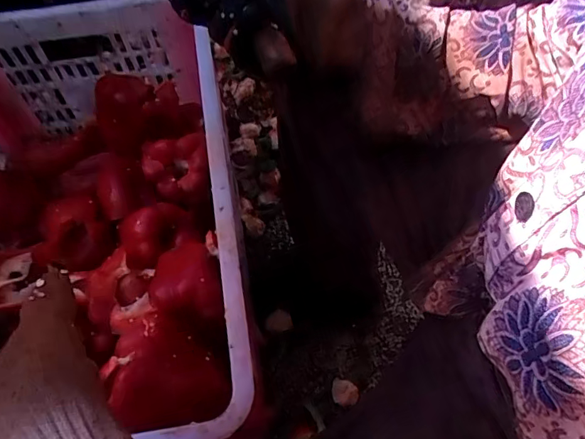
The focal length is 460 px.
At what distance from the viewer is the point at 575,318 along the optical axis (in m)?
0.19

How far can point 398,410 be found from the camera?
14.42 inches

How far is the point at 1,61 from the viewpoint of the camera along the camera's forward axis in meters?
0.60

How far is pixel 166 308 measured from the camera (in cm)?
44.0

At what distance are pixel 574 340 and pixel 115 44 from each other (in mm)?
610

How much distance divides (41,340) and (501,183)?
26.6 centimetres

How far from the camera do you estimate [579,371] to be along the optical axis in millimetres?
190

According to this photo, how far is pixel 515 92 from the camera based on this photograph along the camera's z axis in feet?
1.15

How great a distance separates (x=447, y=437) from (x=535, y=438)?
0.362 ft

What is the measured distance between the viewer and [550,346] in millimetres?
205

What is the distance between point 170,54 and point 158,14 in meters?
0.07

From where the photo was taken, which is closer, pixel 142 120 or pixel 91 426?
pixel 91 426

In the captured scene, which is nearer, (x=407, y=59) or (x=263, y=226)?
(x=407, y=59)

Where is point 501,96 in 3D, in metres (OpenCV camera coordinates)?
(0.157, -0.093, 0.350)

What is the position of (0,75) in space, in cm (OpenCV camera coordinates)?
(-39.2, -19.3, 61.9)

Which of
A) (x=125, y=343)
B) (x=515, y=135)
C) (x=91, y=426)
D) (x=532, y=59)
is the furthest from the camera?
(x=125, y=343)

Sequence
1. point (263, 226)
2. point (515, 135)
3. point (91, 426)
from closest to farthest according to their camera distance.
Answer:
point (91, 426)
point (515, 135)
point (263, 226)

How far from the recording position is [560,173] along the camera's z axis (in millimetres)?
207

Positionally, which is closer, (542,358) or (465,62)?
(542,358)

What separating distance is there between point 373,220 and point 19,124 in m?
0.55

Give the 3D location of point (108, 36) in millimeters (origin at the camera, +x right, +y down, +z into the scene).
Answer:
(-236, -235, 592)

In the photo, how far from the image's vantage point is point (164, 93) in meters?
0.63
